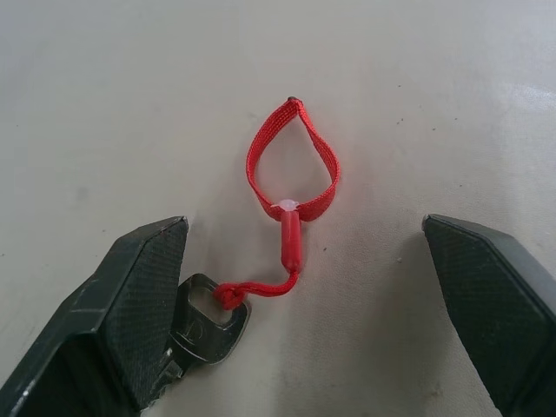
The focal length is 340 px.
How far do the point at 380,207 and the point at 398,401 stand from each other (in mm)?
54

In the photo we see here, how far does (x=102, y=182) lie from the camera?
0.412ft

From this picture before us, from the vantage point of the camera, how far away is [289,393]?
9.0 centimetres

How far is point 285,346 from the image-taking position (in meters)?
0.096

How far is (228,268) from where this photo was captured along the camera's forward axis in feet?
0.346

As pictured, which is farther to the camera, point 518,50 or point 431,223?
point 518,50

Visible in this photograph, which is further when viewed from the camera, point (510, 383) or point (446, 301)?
point (446, 301)

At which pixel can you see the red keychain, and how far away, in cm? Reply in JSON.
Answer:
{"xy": [290, 186], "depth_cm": 11.4}

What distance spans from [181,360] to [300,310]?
0.035 meters

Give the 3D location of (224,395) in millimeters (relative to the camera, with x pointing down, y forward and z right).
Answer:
(50, 92, -15)

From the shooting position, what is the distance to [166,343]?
81 mm

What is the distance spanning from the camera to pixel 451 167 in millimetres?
111

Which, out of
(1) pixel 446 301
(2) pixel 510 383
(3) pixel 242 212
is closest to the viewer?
(2) pixel 510 383

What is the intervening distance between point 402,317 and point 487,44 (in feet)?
0.352

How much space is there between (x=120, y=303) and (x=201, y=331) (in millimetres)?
37

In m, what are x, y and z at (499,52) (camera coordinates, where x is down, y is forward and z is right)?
(-0.058, 0.126, 0.081)

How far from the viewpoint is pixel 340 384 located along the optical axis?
90 mm

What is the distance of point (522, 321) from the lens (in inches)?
2.41
